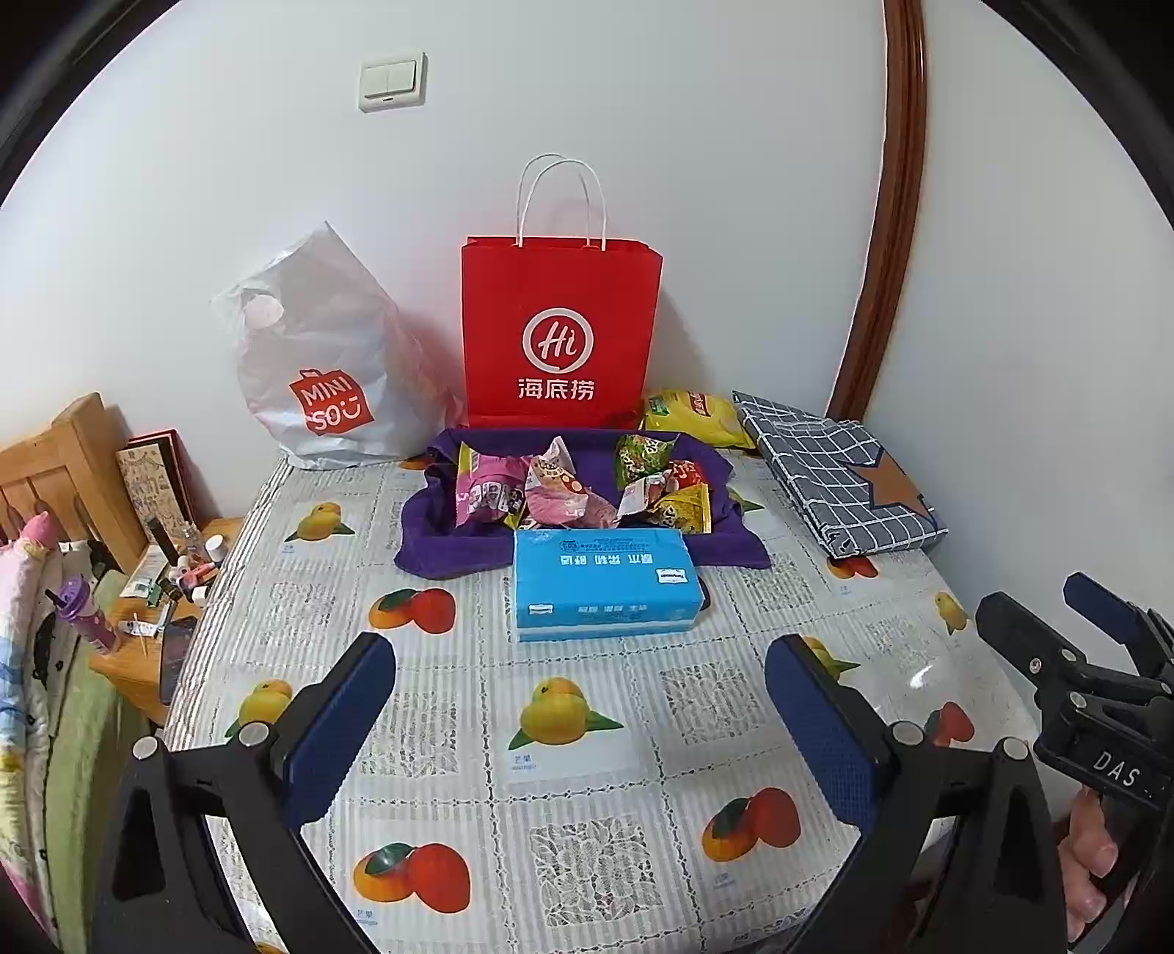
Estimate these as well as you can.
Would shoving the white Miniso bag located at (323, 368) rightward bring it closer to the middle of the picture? yes
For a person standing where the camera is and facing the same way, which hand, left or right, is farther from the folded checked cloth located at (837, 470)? left
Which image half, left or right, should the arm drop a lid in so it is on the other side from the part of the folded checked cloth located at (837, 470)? left
